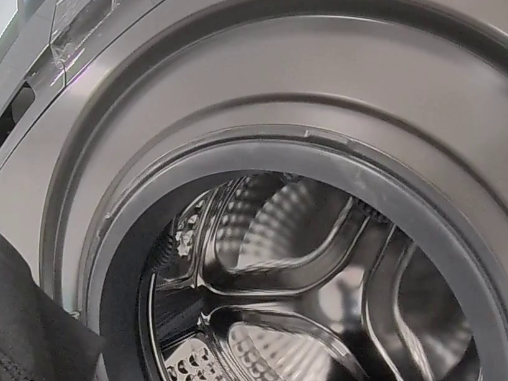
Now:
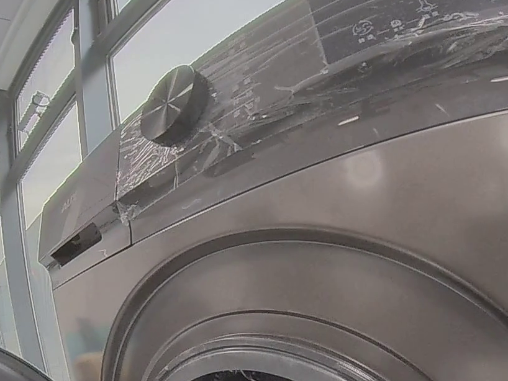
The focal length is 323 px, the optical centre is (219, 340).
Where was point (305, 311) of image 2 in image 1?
[264, 89]
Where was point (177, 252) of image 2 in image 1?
[115, 71]
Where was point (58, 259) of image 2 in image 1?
out of view
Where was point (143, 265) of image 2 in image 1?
[79, 104]
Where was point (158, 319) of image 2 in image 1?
[97, 163]
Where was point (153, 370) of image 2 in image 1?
[94, 229]
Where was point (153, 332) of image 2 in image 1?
[92, 183]
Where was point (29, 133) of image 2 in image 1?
out of view
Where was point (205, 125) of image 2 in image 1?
out of view
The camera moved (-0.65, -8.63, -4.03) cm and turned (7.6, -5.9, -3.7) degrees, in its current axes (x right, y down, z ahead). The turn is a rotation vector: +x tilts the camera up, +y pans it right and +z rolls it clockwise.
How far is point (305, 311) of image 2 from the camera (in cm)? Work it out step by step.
Match in image 1: (264, 89)
Lens distortion: too large to triangulate
Depth by eye ≈ 18.6 cm
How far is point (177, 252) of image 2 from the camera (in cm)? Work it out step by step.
Match in image 1: (115, 71)
Lens distortion: too large to triangulate
Depth by eye ≈ 23.0 cm
